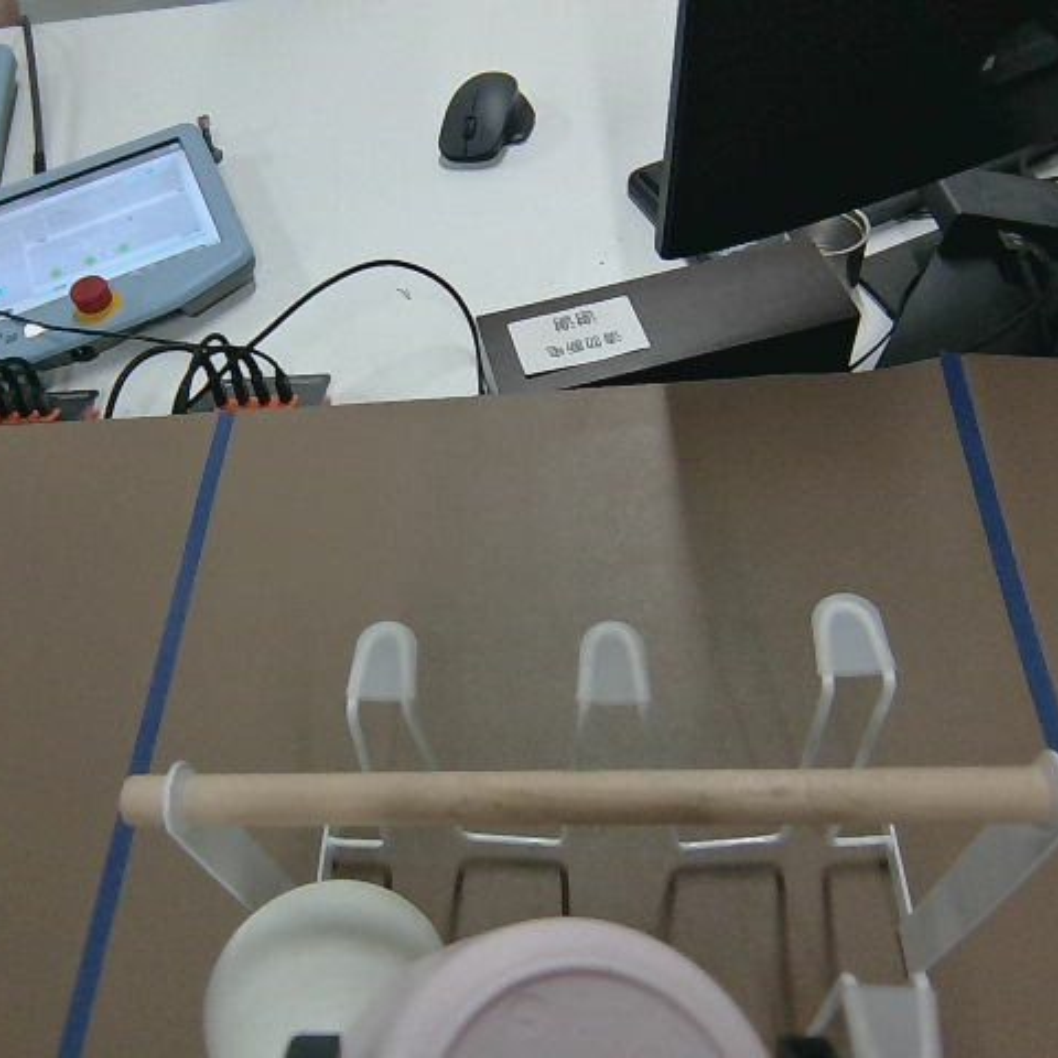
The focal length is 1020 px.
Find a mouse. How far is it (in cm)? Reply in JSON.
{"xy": [490, 115], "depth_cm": 84.7}
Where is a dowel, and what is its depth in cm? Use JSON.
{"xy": [787, 794], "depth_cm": 24.6}
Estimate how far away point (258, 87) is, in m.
0.940
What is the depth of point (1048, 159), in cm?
76.5
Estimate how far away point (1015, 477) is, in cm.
49.7
